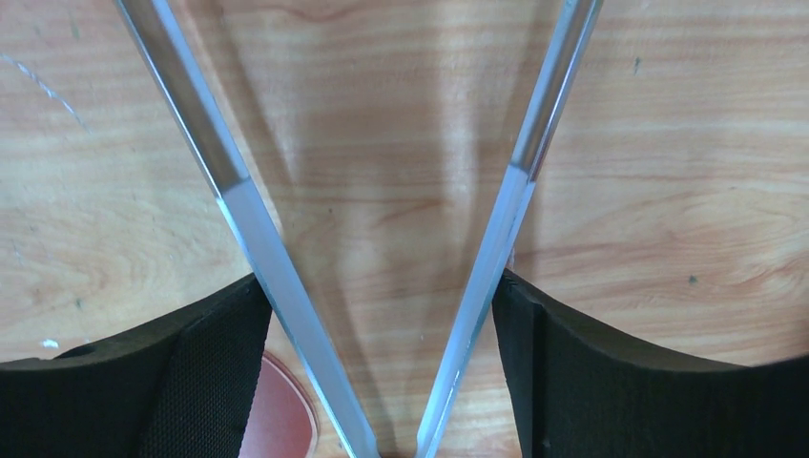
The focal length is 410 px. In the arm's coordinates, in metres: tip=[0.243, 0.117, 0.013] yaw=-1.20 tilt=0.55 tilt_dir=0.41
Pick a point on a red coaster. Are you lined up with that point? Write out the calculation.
Red coaster: pixel (281, 424)
Where the gripper would land: (385, 276)
Error right in the picture: about -0.046 m
Error up in the picture: about -0.072 m
Picture right, in the arm's axes = (cos(yaw), sin(yaw)) = (cos(-1.20), sin(-1.20)) = (0.362, -0.932)
Picture up, in the arm's axes = (-sin(yaw), cos(yaw)) = (0.932, 0.362)
Move = error right * picture right + error up * picture up = -0.046 * (0.362, -0.932) + (-0.072) * (0.932, 0.362) = (-0.084, 0.017) m
Goal = tip + move = (0.243, 0.117) + (-0.084, 0.017) = (0.159, 0.134) m
Length of the move = sqrt((-0.084)^2 + 0.017^2) = 0.086 m
Lined up (within 0.02 m)? 0.086 >= 0.02, so no
